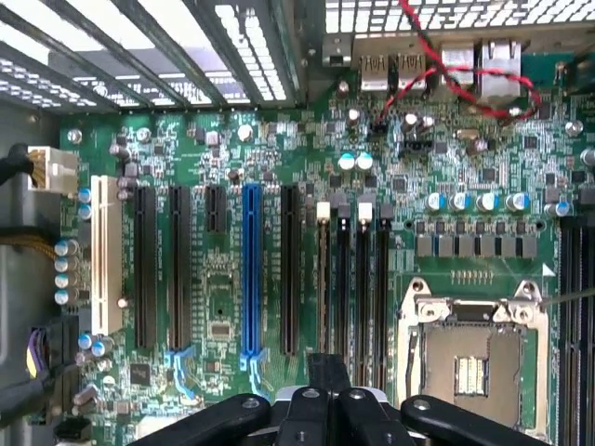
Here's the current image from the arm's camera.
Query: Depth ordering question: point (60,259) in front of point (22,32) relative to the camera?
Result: no
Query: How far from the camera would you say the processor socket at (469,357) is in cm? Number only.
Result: 19.1
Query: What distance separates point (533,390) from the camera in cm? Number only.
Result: 18.9
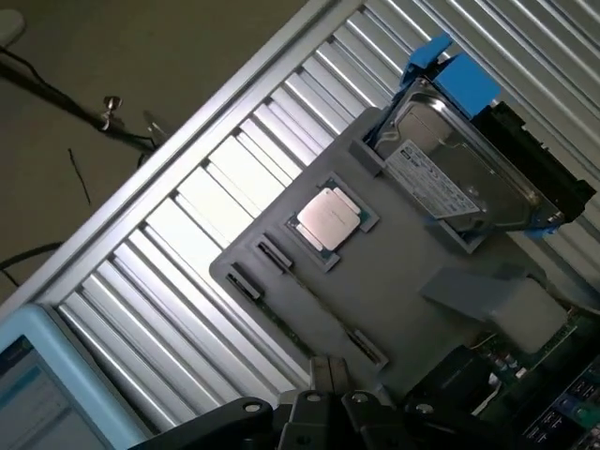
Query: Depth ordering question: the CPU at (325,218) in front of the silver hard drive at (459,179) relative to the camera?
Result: no
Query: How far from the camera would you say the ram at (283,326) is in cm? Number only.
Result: 31.2
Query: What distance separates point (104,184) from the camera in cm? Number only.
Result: 125.5
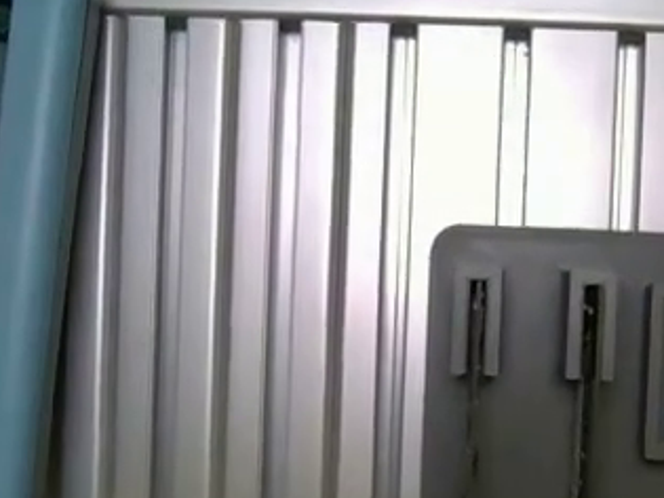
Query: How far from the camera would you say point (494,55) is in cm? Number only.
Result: 29.3
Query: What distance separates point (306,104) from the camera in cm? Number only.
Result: 30.3
